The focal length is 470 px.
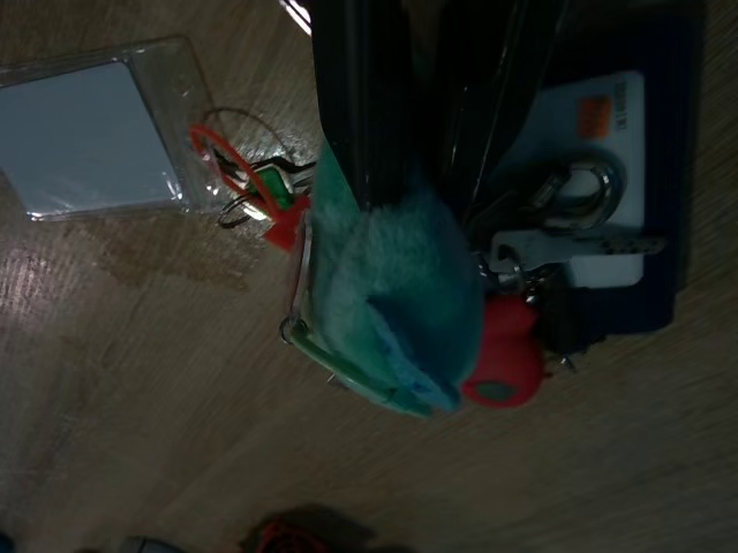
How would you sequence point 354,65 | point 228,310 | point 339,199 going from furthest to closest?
1. point 228,310
2. point 339,199
3. point 354,65

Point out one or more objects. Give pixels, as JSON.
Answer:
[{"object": "key ring", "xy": [302, 328]}, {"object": "clear card sleeve", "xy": [93, 138]}]

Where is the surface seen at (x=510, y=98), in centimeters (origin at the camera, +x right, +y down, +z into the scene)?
(2.1, -2.5, 6.9)

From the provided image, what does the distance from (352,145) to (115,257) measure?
0.275 m

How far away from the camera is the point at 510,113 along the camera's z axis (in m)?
0.071

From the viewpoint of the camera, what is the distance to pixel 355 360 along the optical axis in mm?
93

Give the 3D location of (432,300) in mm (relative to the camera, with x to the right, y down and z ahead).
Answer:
(11, 5, 84)

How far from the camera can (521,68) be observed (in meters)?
0.066

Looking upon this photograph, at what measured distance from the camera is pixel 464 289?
89mm

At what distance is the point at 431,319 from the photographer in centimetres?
8.5

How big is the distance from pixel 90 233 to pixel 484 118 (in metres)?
0.285

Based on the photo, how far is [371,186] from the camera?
79mm

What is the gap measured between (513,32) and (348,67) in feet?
0.074

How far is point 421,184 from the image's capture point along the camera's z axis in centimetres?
8.1

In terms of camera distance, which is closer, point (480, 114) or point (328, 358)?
point (480, 114)

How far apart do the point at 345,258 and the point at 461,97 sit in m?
0.036

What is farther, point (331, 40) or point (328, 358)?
point (328, 358)

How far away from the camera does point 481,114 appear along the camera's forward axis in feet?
0.230
